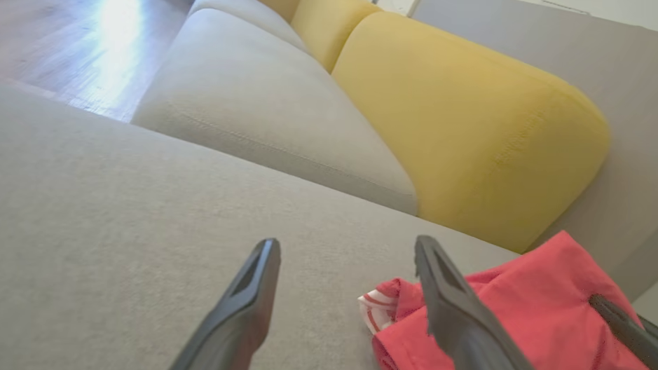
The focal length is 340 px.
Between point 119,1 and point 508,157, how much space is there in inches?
99.29

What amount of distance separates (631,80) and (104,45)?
1859 mm

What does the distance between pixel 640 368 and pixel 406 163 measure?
0.70 m

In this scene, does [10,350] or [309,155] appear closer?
[10,350]

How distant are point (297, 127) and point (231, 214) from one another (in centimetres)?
37.8

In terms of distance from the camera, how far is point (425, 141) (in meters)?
0.86

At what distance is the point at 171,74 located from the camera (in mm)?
648

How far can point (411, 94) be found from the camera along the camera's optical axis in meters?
0.99

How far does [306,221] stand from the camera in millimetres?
342

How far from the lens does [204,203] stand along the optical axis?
0.30m

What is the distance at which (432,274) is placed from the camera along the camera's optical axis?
0.09 metres

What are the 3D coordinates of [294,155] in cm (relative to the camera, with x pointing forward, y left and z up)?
(60.9, 5.9, 5.1)

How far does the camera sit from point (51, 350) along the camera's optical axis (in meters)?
0.15

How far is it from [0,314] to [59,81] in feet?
4.08

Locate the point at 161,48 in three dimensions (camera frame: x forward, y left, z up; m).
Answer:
(1.862, 0.865, 0.707)

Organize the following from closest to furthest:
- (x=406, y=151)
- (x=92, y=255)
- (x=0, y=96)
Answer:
1. (x=92, y=255)
2. (x=0, y=96)
3. (x=406, y=151)

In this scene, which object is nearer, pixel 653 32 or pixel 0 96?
pixel 0 96

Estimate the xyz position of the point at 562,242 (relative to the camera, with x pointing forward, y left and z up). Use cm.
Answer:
(28.2, -20.2, -4.9)

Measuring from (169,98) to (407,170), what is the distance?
1.855 ft

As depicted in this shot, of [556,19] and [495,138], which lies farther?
[556,19]

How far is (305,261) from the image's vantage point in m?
0.28

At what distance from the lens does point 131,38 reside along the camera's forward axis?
177.6 centimetres

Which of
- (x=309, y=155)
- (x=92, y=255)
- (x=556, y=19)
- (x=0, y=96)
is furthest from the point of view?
(x=556, y=19)
